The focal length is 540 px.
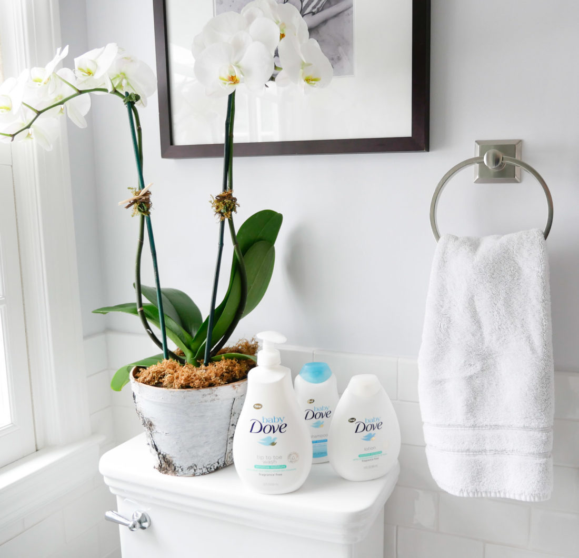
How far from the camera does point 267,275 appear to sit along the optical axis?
101 centimetres

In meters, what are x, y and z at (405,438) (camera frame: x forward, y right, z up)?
(1.01, 0.22, -0.30)

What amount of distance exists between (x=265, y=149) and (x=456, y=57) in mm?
368

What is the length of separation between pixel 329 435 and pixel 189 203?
0.56 m

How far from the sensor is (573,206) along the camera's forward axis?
2.81 feet

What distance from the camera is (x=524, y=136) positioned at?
87 cm

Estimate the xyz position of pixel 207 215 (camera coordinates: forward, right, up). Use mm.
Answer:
(1118, -171, 132)

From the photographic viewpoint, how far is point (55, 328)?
1.13 meters

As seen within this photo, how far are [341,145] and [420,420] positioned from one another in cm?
52

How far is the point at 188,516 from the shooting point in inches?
36.0

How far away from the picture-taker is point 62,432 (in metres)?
1.17

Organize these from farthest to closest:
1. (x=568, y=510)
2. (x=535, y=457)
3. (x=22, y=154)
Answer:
(x=22, y=154), (x=568, y=510), (x=535, y=457)

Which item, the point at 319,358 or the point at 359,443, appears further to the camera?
the point at 319,358

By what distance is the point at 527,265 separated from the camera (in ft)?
2.59

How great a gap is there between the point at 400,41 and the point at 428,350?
20.4 inches

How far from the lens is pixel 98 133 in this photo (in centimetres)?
121

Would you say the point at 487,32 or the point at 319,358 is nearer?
the point at 487,32

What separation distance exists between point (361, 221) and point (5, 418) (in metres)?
0.82

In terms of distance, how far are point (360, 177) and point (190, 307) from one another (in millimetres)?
411

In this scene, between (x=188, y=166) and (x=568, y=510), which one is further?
(x=188, y=166)

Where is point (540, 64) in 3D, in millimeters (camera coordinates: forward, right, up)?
(848, 396, 339)

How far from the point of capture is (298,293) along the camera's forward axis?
3.47 feet

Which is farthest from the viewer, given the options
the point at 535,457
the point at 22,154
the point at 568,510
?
the point at 22,154
